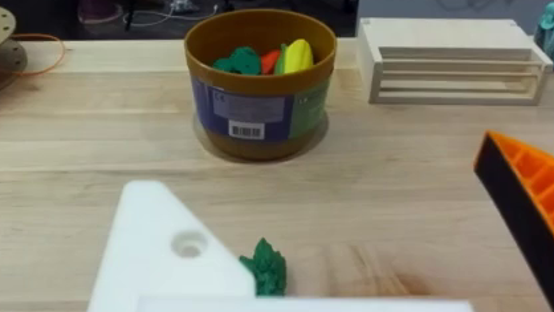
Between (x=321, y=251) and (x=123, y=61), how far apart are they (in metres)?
0.374

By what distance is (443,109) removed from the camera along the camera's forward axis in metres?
0.530

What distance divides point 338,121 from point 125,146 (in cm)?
21.9

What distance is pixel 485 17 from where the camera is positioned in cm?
144.4

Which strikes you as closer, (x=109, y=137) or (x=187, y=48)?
(x=187, y=48)

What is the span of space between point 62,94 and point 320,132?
29.5cm

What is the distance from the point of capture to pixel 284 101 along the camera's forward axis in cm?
40.3

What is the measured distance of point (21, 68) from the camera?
22.90 inches

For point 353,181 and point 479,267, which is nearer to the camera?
point 479,267

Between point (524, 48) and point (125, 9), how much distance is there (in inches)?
110.99

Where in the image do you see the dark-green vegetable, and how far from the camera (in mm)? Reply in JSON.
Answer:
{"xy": [264, 267], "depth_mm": 331}

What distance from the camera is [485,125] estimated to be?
50.8cm

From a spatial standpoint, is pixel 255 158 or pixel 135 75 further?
pixel 135 75

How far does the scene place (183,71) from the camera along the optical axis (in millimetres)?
584

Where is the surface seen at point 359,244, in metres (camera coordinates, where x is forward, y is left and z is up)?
(0.381, -0.063, -0.068)

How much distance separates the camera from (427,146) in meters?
0.478

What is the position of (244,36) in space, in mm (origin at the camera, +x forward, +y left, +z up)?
(497, 34, 125)

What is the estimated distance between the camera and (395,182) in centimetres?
43.7

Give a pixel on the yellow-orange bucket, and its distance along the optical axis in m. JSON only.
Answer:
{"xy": [260, 84], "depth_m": 0.385}

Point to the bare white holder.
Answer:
(163, 263)
